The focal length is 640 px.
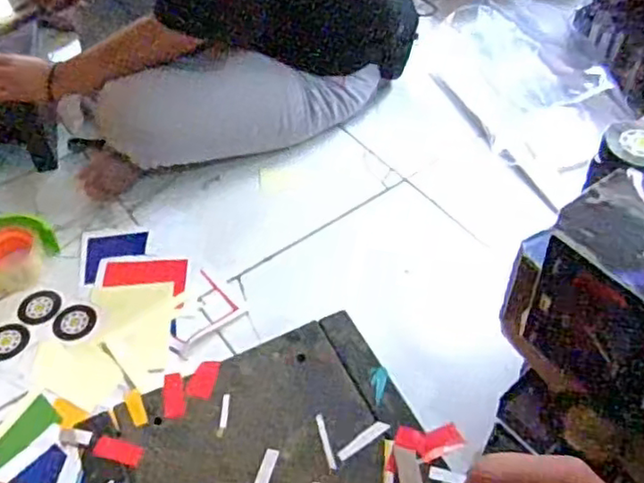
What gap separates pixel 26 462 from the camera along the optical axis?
2.494 ft

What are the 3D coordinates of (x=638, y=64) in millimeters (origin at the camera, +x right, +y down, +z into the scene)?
(526, -294, 1055)

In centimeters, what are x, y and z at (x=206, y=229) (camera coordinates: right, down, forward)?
(-17.7, -1.9, 99.0)

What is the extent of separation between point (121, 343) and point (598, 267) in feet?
2.044

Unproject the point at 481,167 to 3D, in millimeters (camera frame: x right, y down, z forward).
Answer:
(253, -118, 1018)

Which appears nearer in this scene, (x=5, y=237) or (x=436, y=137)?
(x=5, y=237)

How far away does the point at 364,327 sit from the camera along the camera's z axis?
88.4cm

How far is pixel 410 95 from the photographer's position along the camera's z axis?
114.7cm

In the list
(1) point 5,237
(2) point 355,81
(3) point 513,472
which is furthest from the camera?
(2) point 355,81

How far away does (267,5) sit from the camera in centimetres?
90.2

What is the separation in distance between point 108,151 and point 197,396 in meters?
0.515

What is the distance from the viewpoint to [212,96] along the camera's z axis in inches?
38.35

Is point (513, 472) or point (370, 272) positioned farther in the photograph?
point (370, 272)

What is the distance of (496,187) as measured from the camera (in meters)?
0.982

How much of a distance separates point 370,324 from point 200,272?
25.4 centimetres

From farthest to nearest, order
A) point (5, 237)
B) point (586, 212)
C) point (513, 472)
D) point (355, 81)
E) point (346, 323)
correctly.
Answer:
point (355, 81) > point (5, 237) > point (346, 323) > point (586, 212) > point (513, 472)

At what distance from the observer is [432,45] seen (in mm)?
1232

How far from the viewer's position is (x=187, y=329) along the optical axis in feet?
2.844

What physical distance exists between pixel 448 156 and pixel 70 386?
25.70 inches

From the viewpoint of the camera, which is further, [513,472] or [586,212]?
[586,212]

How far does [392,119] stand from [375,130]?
0.129ft

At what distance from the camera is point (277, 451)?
563mm

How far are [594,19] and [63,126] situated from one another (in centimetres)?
91.4
